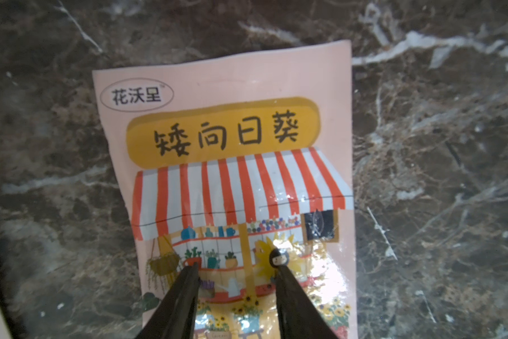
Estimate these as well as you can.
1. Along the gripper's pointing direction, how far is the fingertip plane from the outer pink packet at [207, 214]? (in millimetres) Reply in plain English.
Estimated 10 mm.
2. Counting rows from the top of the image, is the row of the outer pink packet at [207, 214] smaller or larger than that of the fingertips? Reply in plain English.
The row number is smaller for the outer pink packet at [207, 214].
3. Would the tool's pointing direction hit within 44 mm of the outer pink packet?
Yes.
